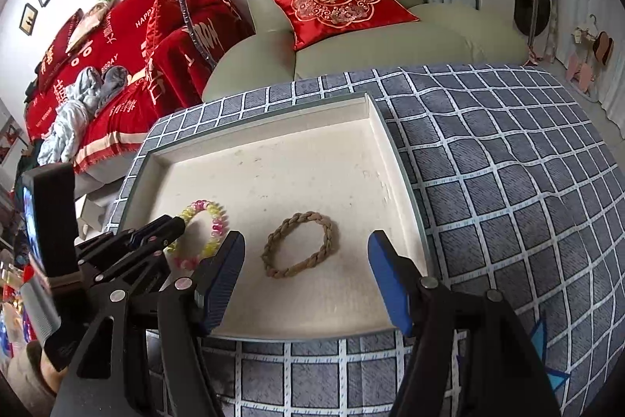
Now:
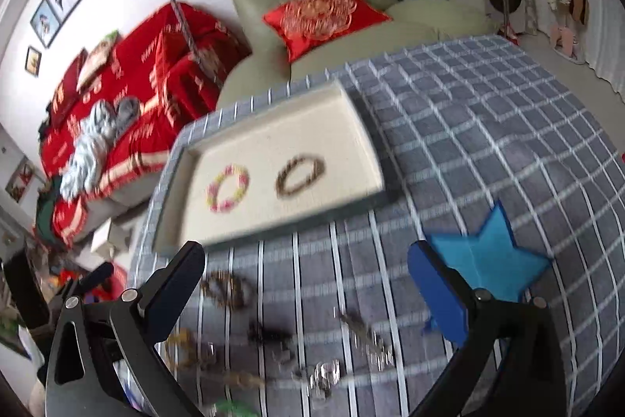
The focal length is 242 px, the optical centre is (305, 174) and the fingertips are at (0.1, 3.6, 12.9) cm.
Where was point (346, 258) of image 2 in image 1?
[356, 379]
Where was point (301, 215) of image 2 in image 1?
[300, 326]
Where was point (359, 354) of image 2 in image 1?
out of view
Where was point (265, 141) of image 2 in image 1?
[256, 165]
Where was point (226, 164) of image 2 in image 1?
[198, 197]
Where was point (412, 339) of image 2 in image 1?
out of view
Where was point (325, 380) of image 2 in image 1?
out of view
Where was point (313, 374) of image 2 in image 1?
out of view
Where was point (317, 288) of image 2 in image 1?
[312, 411]
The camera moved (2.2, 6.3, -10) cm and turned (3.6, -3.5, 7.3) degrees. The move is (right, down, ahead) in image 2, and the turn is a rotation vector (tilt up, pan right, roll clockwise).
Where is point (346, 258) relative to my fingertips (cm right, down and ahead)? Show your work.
In image 1: (356, 379)
Lens distortion: too large to triangulate
Estimated depth ≈ 20.4 cm
Right of the camera ≈ 3.7 cm
Down from the camera ≈ 7.4 cm
From the fingertips = (right, down, depth) − fingertips = (3.7, 7.4, 20.4) − (0.1, 3.6, 12.9) = (3.6, 3.8, 7.5) cm
Would closing now pinch that exact spot? no
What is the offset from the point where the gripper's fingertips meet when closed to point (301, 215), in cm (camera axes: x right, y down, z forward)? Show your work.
In image 1: (300, 326)
Lens distortion: too large to triangulate
Estimated depth ≈ 21.0 cm
Right of the camera = (x − centre x) × depth / focal length = (301 − 305) × 21.0 / 242 = -0.3 cm
Down from the camera = (y − centre y) × depth / focal length = (215 − 174) × 21.0 / 242 = 3.6 cm
From the fingertips = (right, down, depth) − fingertips = (-0.3, 3.6, 21.0) − (0.1, 3.6, 12.9) = (-0.4, 0.0, 8.1) cm
Would closing now pinch that exact spot? no
